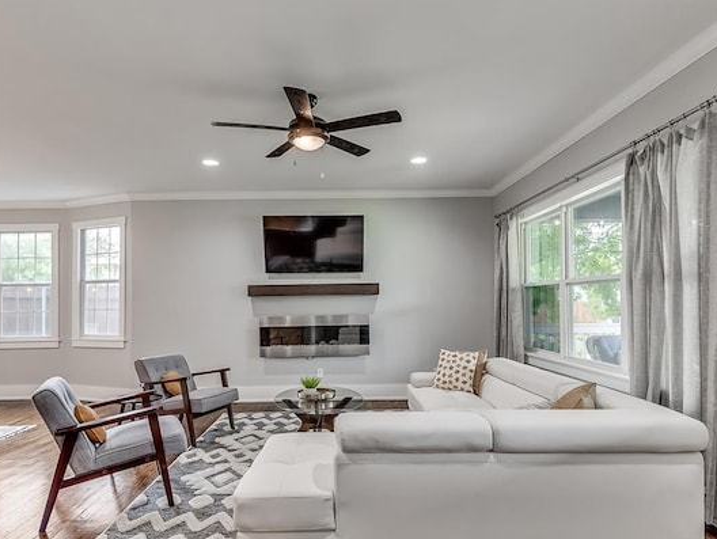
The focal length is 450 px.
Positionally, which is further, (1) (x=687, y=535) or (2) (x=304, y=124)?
(2) (x=304, y=124)

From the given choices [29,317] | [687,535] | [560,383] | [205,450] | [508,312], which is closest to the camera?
[687,535]

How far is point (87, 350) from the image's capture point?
240 inches

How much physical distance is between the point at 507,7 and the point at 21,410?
655cm

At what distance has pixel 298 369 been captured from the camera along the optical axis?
585 centimetres

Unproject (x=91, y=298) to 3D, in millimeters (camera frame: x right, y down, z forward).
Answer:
(-3669, 397, 6183)

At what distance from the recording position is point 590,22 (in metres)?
2.41

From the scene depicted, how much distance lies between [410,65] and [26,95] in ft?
8.66

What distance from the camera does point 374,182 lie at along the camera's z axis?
5586 millimetres

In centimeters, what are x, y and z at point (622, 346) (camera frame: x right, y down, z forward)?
(197, 58, 341)

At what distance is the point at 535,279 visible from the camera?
5.01m

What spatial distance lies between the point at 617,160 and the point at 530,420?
2336mm

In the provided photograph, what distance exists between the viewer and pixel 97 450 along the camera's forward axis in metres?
2.71

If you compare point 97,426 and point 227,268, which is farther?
point 227,268

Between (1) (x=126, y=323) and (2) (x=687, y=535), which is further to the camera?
(1) (x=126, y=323)

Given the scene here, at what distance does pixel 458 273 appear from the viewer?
600 centimetres

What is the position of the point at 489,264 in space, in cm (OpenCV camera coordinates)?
(173, -7, 602)

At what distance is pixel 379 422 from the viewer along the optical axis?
1.99 meters

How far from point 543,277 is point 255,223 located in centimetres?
357

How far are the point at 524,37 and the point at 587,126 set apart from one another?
1.53 metres

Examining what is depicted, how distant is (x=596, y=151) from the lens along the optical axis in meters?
3.69

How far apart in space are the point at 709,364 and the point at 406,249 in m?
3.88

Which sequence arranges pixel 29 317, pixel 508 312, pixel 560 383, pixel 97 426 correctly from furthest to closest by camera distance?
1. pixel 29 317
2. pixel 508 312
3. pixel 560 383
4. pixel 97 426
